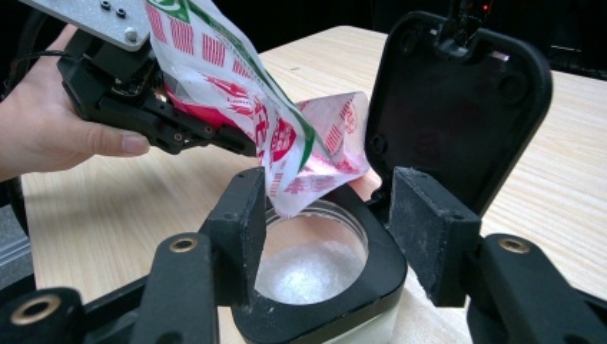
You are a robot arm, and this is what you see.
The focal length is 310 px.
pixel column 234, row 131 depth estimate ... 0.231 meters
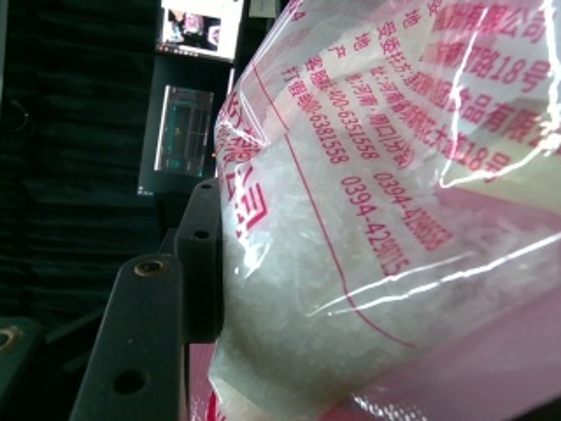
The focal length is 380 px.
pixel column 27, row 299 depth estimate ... 1.801 meters
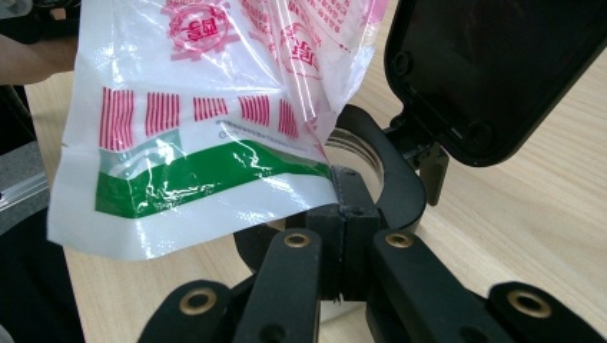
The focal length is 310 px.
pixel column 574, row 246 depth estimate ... 0.178 meters
